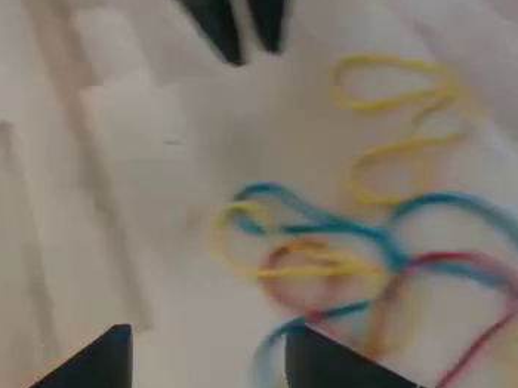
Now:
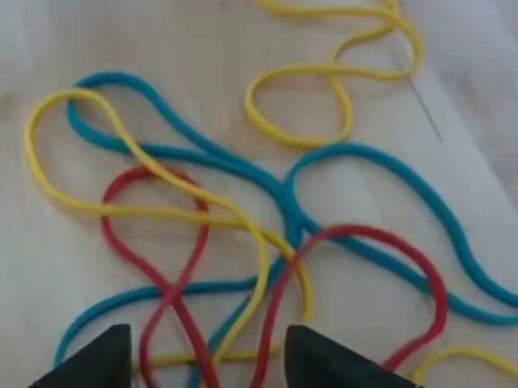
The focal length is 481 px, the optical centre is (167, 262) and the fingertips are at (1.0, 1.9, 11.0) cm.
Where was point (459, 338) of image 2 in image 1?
out of view
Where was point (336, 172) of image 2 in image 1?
[421, 216]
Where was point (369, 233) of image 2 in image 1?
[449, 255]
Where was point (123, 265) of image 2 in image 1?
[285, 306]
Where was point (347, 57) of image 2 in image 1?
[418, 128]
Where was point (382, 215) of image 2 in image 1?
[460, 240]
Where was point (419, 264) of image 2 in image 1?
[493, 271]
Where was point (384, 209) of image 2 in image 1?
[461, 235]
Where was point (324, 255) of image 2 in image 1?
[418, 275]
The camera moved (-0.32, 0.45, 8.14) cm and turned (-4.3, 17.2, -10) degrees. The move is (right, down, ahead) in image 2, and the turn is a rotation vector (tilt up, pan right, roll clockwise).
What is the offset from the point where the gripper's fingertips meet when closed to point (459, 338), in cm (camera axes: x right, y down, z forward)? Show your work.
Match in image 1: out of view, so can't triangulate
Depth by eye ~ 12.3 cm
Right of the camera = (x - centre x) * depth / focal length = (459 - 167) * 12.3 / 481 = 7.5 cm
Down from the camera = (y - centre y) * depth / focal length = (338 - 262) * 12.3 / 481 = 1.9 cm
Offset = (right, down, depth) - fingertips = (7.5, 1.9, 12.3) - (1.0, 1.9, 11.0) = (6.5, 0.0, 1.3) cm
Between the fingers? no
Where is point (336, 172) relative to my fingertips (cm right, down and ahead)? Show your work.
Match in image 1: (421, 216)
Lens distortion: small
Without the rotation = (421, 216) rotated by (4.3, -17.2, 10) degrees = (265, 215)
Disparity in x = 265 - 336 = -71 px
Pixels from centre = 265 - 167 = 98 px
Depth = (focal length * move right - pixels from centre * move ahead) / disparity = (481 * (-0.32) - 98 * 8.14) / (-71) = (-153.92 - 797.72) / (-71) = -951.64 / (-71) = 13.4 cm
Right of the camera = (x - centre x) * depth / focal length = (336 - 167) * 13.4 / 481 = 4.7 cm
Down from the camera = (y - centre y) * depth / focal length = (172 - 262) * 13.4 / 481 = -2.5 cm
Offset = (right, down, depth) - fingertips = (4.7, -2.5, 13.4) - (1.0, 1.9, 11.0) = (3.7, -4.4, 2.4) cm
Between the fingers? no
